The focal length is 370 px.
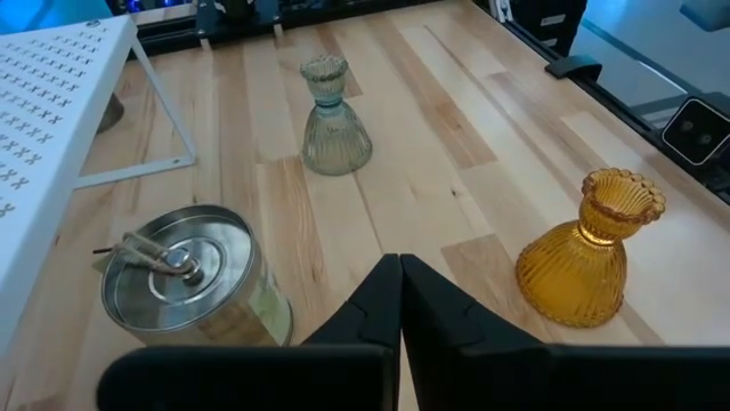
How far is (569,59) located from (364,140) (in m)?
0.301

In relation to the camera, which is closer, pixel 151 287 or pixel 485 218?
pixel 151 287

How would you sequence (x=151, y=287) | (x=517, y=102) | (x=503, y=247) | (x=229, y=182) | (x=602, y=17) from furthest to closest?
(x=602, y=17) → (x=517, y=102) → (x=229, y=182) → (x=503, y=247) → (x=151, y=287)

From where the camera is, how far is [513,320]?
0.261m

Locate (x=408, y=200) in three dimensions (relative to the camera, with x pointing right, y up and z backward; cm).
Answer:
(3.8, 0.8, -34.2)

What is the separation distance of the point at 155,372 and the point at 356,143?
13.60 inches

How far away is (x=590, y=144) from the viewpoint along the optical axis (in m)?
0.374

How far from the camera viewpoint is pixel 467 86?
460mm

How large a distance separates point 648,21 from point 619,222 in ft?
8.802

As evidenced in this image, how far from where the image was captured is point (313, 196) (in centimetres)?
35.4

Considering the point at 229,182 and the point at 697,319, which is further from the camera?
the point at 229,182

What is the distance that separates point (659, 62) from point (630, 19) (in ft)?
1.619

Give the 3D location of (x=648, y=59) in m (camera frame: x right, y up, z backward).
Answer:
(1.442, 0.766, -1.876)

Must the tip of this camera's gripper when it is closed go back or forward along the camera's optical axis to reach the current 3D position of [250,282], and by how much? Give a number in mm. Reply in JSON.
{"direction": "forward", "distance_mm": 85}

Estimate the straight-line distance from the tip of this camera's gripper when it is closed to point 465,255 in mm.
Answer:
203

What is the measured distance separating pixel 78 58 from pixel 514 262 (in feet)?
1.157

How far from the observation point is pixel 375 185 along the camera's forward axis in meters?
0.358

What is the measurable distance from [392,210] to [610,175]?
0.172 meters

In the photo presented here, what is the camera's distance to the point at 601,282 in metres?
0.239

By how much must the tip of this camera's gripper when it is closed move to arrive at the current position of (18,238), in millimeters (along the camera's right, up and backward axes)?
(-150, 7, -38)

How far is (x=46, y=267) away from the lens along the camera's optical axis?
0.322 m

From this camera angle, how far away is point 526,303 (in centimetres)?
26.8

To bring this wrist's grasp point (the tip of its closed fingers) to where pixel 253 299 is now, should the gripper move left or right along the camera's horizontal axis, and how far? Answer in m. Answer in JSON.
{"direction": "left", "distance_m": 0.072}

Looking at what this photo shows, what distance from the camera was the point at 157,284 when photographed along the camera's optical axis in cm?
19.1

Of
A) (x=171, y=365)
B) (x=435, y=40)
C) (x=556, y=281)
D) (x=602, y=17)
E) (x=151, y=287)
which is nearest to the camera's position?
(x=171, y=365)

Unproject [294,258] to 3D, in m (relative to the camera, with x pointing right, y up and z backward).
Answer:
(-0.061, -0.041, -0.309)

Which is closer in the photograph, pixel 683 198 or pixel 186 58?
pixel 683 198
